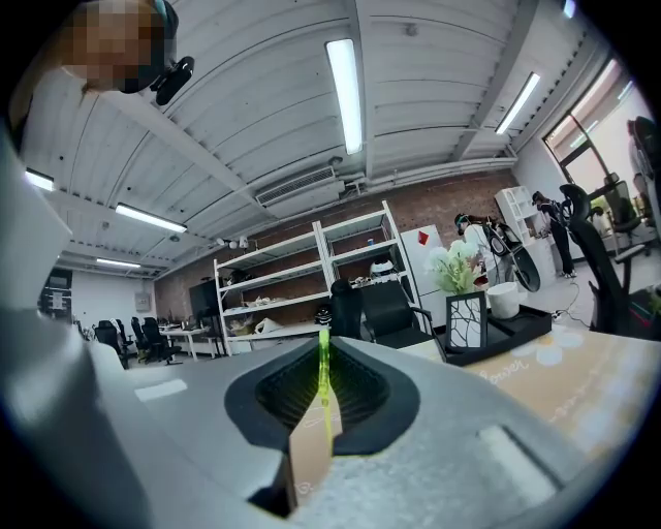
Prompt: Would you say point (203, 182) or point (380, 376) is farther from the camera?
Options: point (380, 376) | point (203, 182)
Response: point (203, 182)

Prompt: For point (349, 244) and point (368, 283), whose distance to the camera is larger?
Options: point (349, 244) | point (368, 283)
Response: point (349, 244)

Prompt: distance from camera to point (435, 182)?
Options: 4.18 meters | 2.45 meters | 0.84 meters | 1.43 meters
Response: 2.45 meters

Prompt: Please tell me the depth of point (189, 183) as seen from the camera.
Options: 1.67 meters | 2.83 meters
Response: 1.67 meters

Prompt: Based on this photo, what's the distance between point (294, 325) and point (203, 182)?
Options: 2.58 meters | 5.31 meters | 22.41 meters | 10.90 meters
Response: 2.58 meters

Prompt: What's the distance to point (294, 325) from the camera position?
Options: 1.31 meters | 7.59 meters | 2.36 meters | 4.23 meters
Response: 2.36 meters

